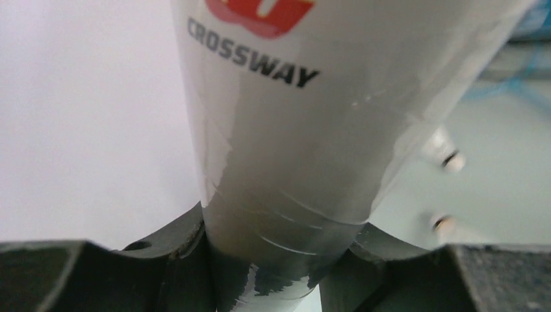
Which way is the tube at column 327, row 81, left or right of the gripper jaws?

right

